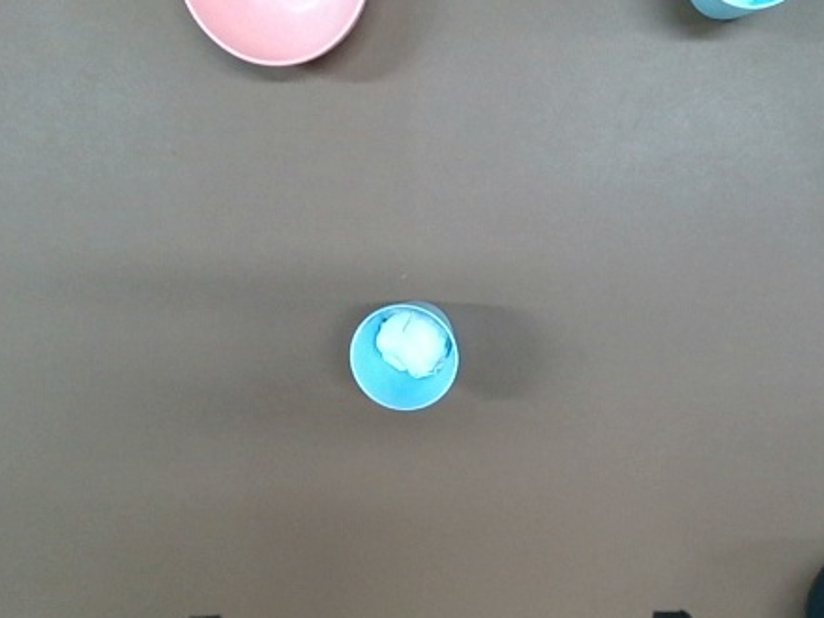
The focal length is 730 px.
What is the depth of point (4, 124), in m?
0.57
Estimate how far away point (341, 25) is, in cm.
51.7
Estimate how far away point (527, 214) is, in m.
0.56
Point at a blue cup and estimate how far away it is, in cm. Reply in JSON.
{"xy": [403, 354], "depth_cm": 57.2}
